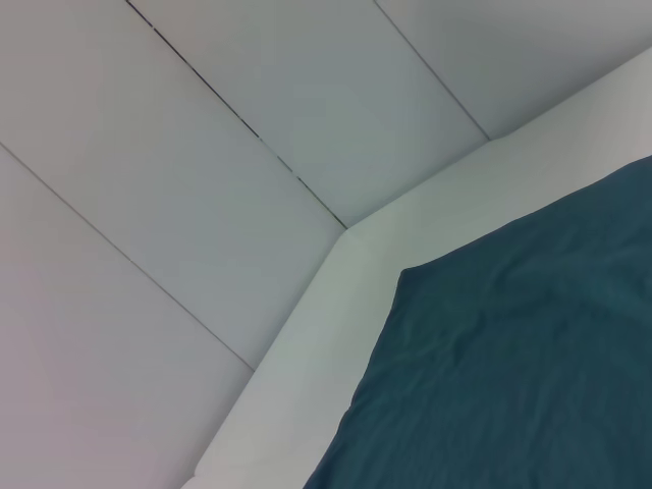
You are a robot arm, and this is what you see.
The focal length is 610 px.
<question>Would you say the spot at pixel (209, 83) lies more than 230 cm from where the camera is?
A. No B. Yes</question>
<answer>A</answer>
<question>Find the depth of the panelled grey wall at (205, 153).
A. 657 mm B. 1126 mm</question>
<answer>B</answer>
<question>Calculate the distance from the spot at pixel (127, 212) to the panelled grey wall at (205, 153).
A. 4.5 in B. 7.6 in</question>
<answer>B</answer>
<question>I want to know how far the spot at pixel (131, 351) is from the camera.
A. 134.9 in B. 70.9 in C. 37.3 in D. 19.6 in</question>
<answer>C</answer>
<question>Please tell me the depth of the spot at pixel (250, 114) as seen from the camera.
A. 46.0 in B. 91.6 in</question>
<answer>A</answer>
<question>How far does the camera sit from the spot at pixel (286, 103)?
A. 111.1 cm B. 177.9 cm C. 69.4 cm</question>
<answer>A</answer>
